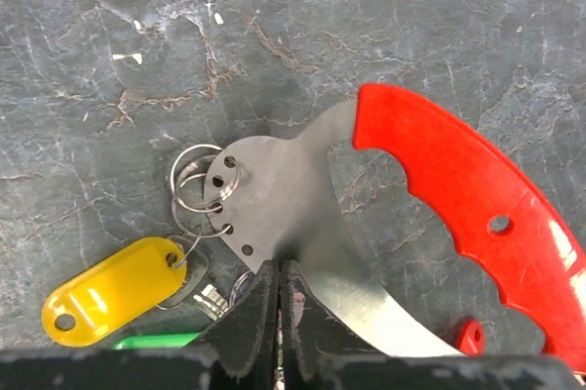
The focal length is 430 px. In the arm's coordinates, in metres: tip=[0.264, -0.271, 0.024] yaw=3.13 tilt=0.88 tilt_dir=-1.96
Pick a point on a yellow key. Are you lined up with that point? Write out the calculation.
Yellow key: at (117, 290)
Spot straight below the gripper: (264, 263)
Gap right in the picture ~ -0.052 m
Gap up in the picture ~ -0.004 m
Picture right, in the arm's axes = (cos(yaw), sin(yaw)) = (cos(3.13), sin(3.13)) = (-1.000, 0.012)
Picture up, in the arm's axes = (-sin(yaw), cos(yaw)) = (-0.012, -1.000)
Move = gap right * picture right + gap up * picture up = -0.052 * (-1.000, 0.012) + (-0.004) * (-0.012, -1.000) = (0.052, 0.003) m
New position = tip + move = (0.264, -0.271) + (0.052, 0.003) = (0.316, -0.268) m
Distance to move = sqrt(0.052**2 + 0.003**2) = 0.052 m
Lined up (within 0.02 m)? 0.052 >= 0.02, so no
